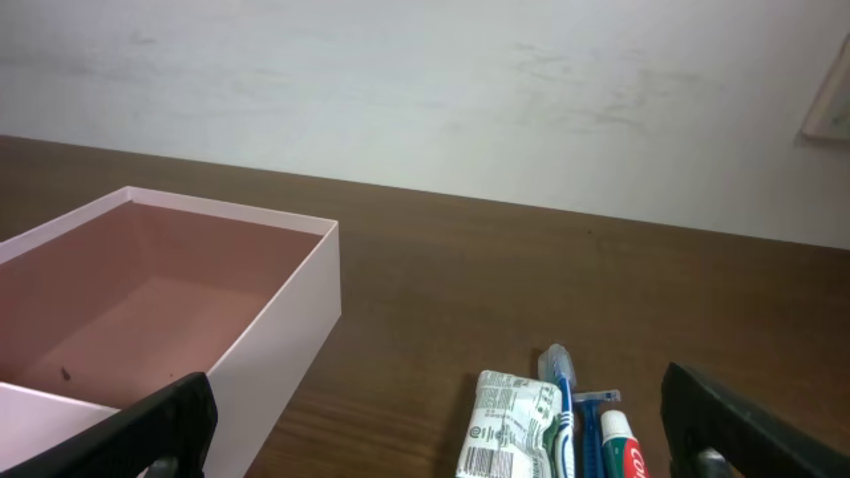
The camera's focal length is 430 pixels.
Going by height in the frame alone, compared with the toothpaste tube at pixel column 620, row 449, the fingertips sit higher.
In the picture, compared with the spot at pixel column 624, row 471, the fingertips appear higher.
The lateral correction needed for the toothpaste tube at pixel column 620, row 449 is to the right.
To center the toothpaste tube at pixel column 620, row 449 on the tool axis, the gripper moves 4.7 inches right and 5.9 inches down.
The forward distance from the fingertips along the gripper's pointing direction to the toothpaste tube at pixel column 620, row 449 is 4.3 inches.
